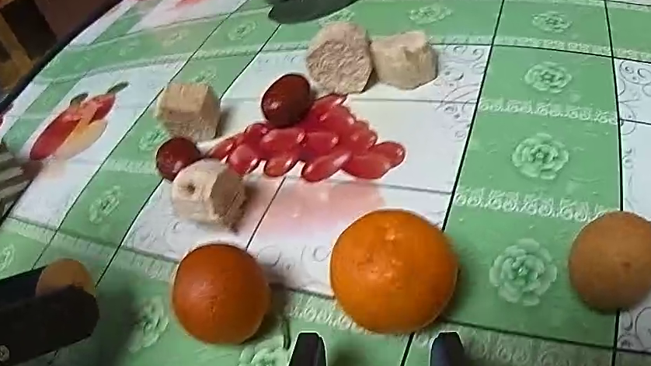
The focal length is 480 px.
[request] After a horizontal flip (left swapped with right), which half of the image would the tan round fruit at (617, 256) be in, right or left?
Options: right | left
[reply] left
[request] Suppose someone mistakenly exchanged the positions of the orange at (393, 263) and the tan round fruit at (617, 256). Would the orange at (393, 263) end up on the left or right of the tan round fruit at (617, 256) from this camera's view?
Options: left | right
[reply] right
